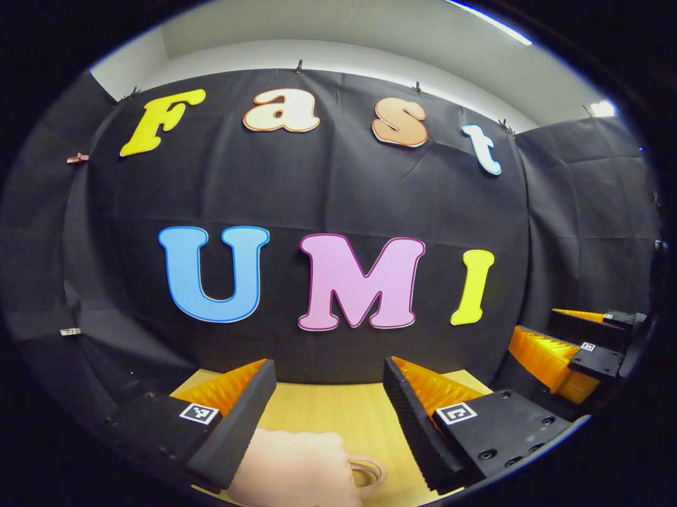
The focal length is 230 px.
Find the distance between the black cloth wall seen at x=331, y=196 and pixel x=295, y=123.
25.6cm.

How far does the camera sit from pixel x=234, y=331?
54.1cm.

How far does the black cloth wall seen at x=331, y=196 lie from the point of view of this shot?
52.4cm.

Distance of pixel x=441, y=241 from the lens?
57.3cm.

